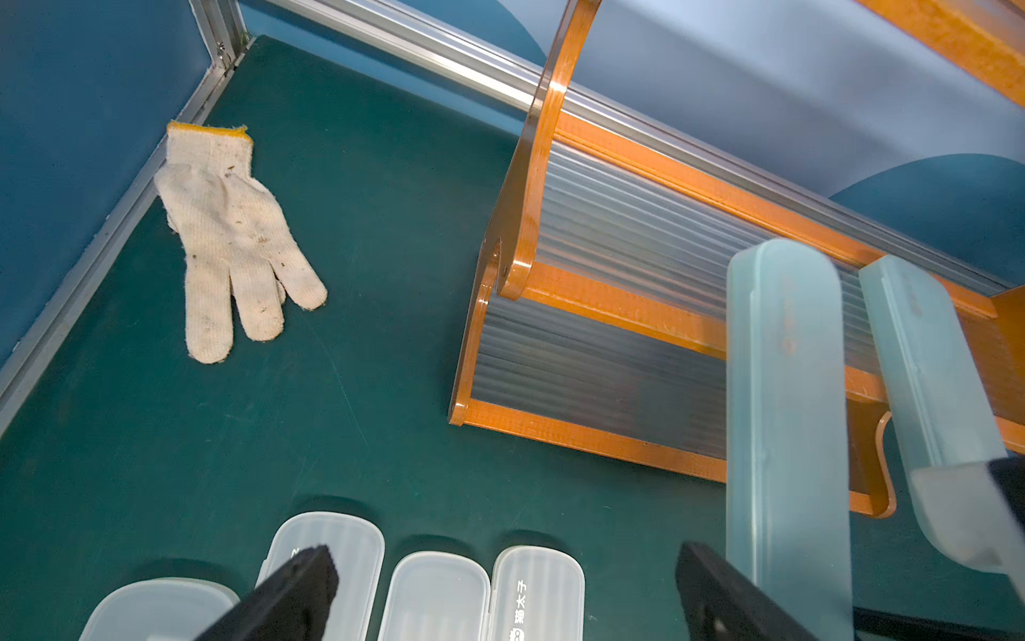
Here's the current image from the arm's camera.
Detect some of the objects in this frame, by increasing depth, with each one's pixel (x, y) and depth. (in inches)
- orange wooden shelf: [507, 266]; 7.6 in
- clear plastic container: [166, 609]; 8.5 in
- clear plastic container: [356, 546]; 9.9 in
- clear plastic container: [438, 596]; 10.1 in
- clear plastic container: [538, 593]; 10.7 in
- white cotton glove: [237, 240]; 11.8 in

